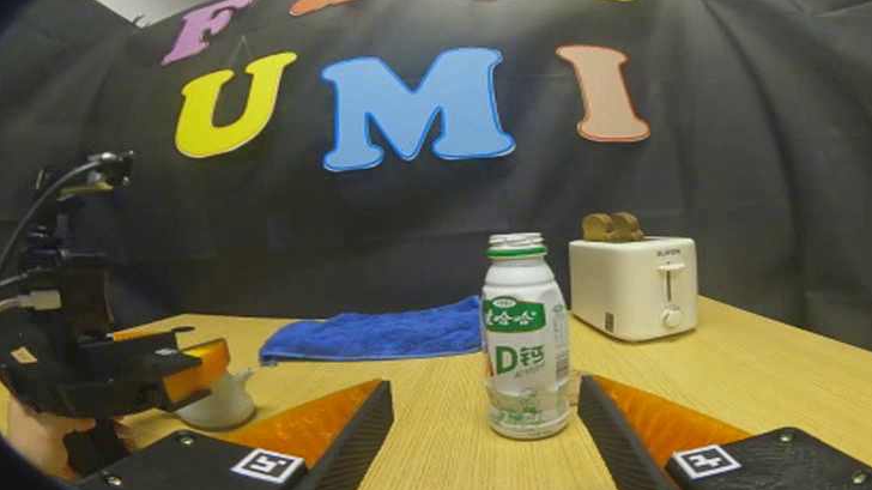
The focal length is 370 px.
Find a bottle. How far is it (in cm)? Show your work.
Position in the image: (525, 328)
Opposite edges: (483, 338), (566, 333)
Size in the image = sqrt((566 - 483)**2 + (338 - 333)**2) = 83 px
Actual size ~ 5.5 cm
Depth = focal length * actual size / size in the image = 370 * 5.5 / 83 = 24.5 cm
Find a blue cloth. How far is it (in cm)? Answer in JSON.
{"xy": [429, 331], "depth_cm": 47.2}
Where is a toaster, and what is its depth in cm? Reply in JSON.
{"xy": [636, 274], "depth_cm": 41.1}
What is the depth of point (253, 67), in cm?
56.9
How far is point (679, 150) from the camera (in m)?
0.592
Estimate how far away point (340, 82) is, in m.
0.582
